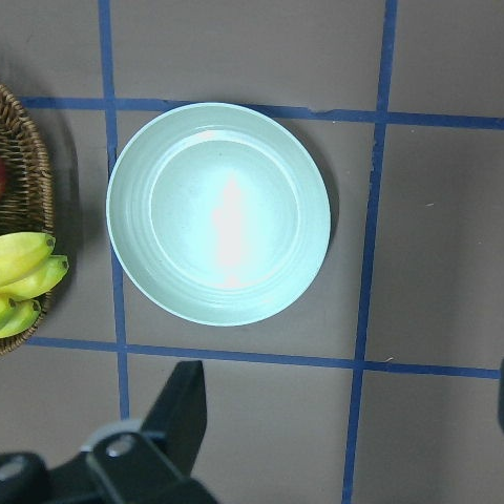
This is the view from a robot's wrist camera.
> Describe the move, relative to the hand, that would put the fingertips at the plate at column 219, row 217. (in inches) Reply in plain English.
For the tool tip to get to the plate at column 219, row 217, move it 4.1 inches left, 0.3 inches up and 11.5 inches forward.
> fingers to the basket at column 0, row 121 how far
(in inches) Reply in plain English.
The basket at column 0, row 121 lies roughly 16.7 inches from the fingertips.
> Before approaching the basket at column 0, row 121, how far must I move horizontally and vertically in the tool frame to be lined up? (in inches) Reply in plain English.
The alignment correction needed for the basket at column 0, row 121 in the gripper's own frame is 11.7 inches left and 3.7 inches up.
